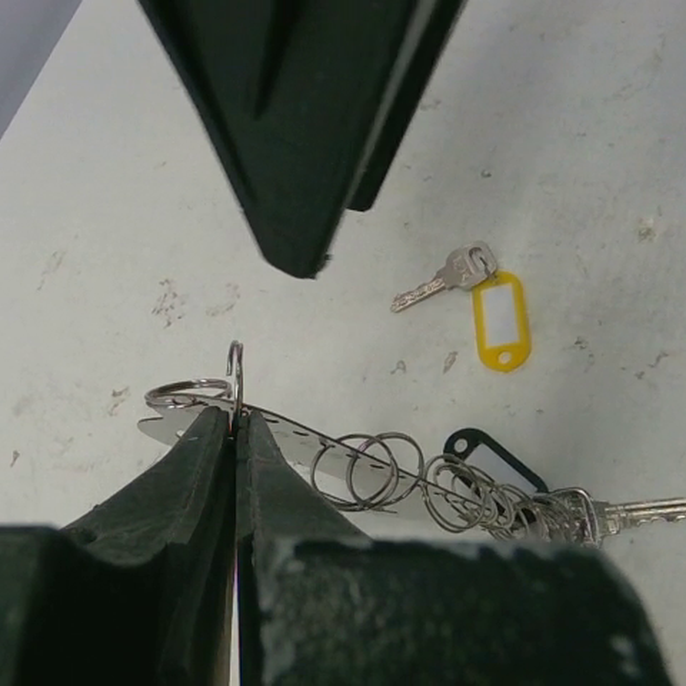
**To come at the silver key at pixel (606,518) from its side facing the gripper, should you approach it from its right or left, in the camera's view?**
left

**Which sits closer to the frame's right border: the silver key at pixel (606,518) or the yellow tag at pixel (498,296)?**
the silver key

